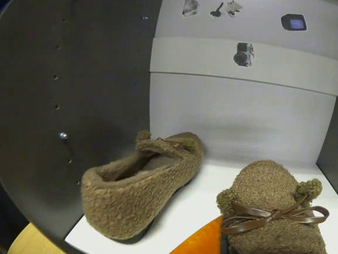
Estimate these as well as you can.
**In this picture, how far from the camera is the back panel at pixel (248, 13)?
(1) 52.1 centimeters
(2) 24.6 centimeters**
(2) 24.6 centimeters

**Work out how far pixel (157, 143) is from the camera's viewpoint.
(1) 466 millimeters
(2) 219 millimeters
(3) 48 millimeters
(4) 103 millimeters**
(2) 219 millimeters

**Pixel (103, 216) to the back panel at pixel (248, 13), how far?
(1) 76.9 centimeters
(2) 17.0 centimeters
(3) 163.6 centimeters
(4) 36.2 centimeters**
(4) 36.2 centimeters

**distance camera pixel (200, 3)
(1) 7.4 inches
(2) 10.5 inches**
(2) 10.5 inches

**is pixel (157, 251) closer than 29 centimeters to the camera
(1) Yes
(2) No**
(1) Yes

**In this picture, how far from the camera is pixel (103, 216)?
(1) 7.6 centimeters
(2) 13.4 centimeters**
(2) 13.4 centimeters

